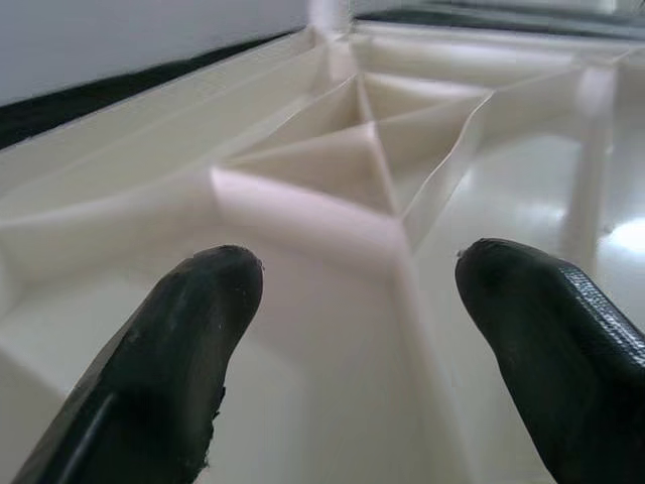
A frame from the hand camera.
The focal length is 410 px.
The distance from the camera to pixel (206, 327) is 7.0cm.
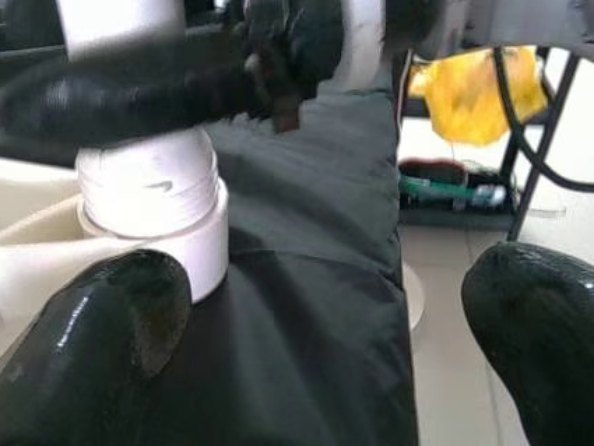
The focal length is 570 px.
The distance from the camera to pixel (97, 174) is 19.1cm.
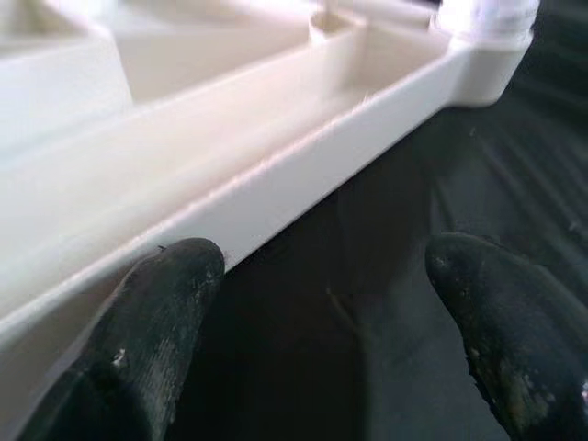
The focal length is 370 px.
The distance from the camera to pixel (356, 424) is 10.0cm.
